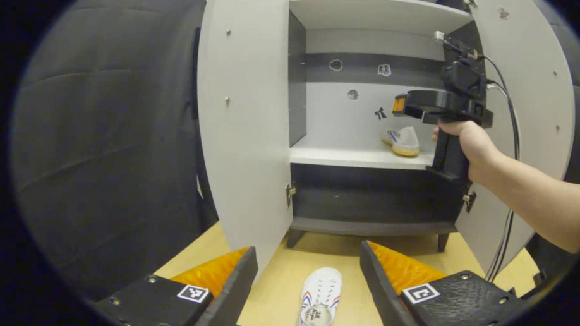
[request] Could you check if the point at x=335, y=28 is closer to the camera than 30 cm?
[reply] nope
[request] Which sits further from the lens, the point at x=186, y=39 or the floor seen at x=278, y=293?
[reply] Probably the point at x=186, y=39.
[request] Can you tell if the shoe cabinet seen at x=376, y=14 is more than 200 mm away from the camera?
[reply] yep
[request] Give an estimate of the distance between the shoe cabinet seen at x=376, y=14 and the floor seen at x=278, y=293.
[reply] 89.1 cm or so.
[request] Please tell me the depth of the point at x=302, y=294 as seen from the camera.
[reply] The depth is 37.4 cm.
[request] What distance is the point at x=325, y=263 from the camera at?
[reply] The depth is 50.2 cm.
